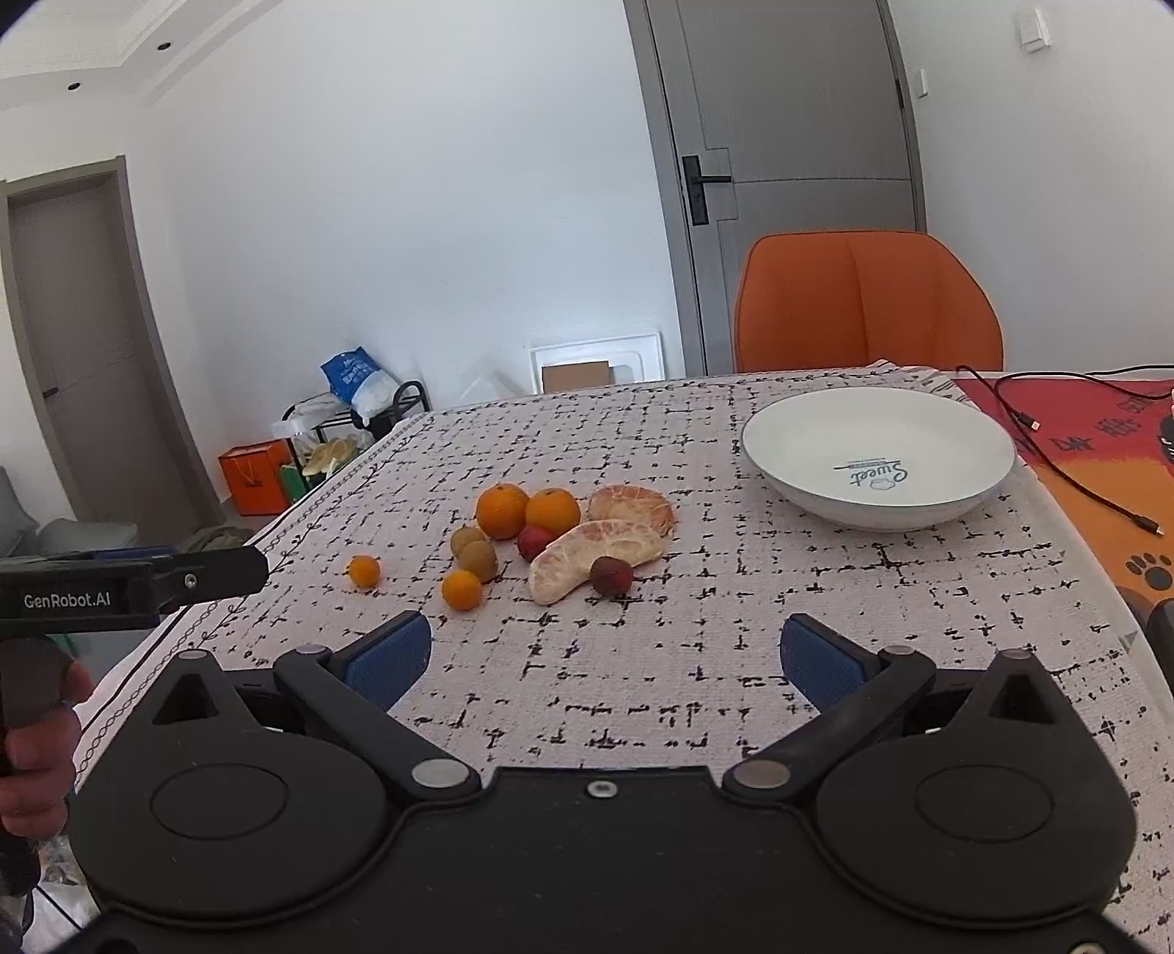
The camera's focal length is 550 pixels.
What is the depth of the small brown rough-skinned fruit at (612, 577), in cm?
31.2
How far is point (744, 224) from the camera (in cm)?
160.1
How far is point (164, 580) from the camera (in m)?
0.141
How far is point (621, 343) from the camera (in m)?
1.852
